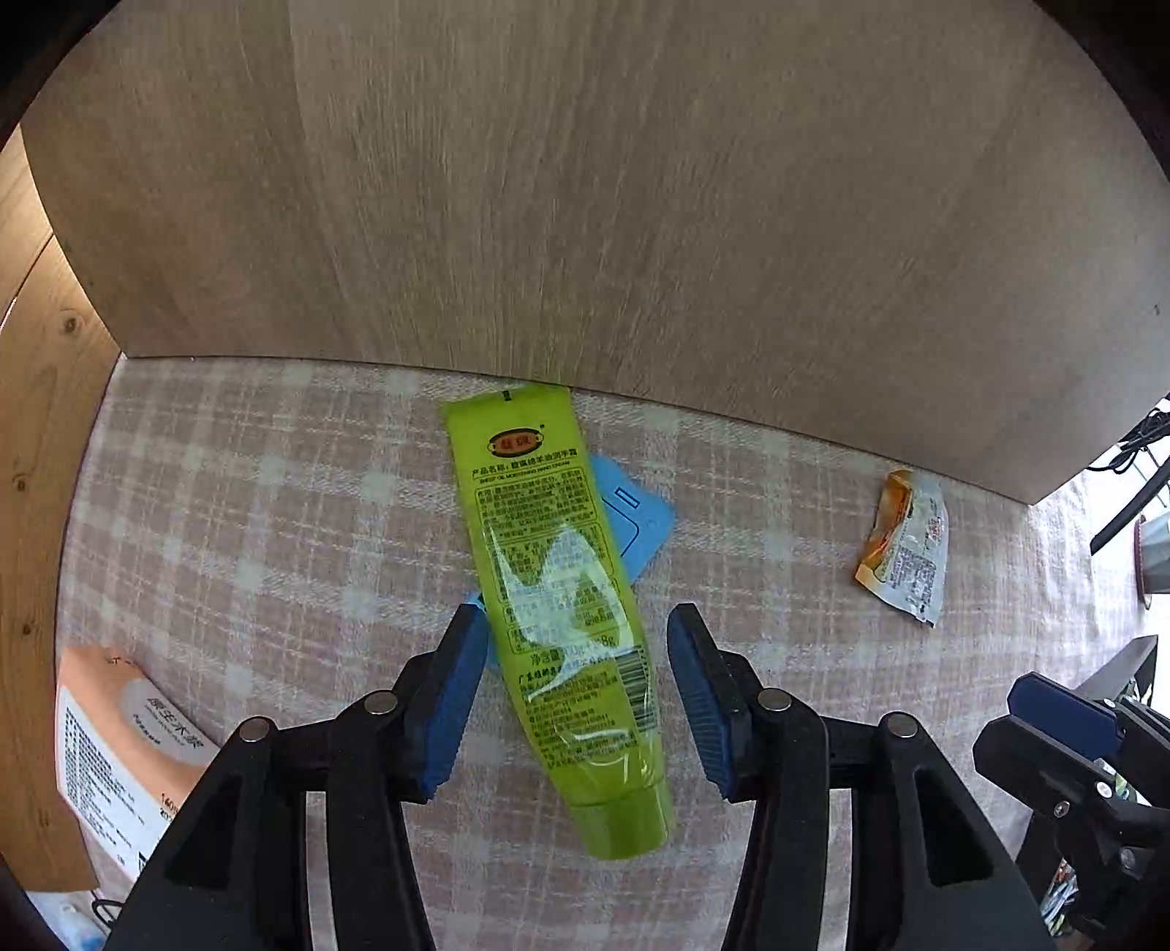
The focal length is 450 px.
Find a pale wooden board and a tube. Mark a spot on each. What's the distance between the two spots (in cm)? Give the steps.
Pale wooden board: at (586, 181), depth ≈ 7.7 cm
Tube: at (564, 606), depth ≈ 11.2 cm
Gap in the image plane ≈ 9.4 cm
Depth gap = 11.2 − 7.7 = 3.5 cm
Straight-line distance = √(gap in the image plane² + depth gap²) = √(9.4² + 3.5²) = 10.0 cm
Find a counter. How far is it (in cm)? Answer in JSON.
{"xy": [294, 512], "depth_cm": 12.0}
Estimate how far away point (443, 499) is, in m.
0.13
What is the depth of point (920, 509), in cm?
14.3
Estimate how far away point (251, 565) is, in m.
0.11
